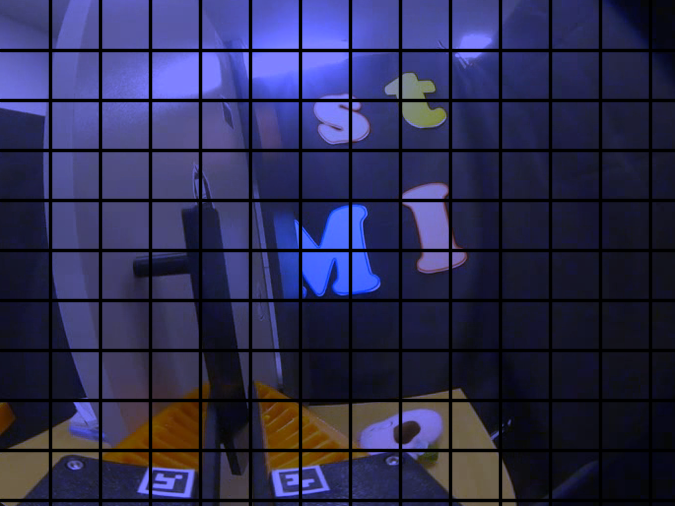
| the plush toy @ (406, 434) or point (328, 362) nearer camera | The plush toy @ (406, 434) |
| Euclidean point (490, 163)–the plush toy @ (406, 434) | 0.887 metres |
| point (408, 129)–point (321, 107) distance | 0.324 metres |
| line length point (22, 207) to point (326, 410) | 1.201 metres |
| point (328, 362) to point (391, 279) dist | 0.350 metres |
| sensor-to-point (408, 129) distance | 0.997 metres |
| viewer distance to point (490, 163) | 0.923 metres |
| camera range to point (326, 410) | 0.785 metres |
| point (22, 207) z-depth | 0.619 metres |
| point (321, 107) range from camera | 1.041 metres |
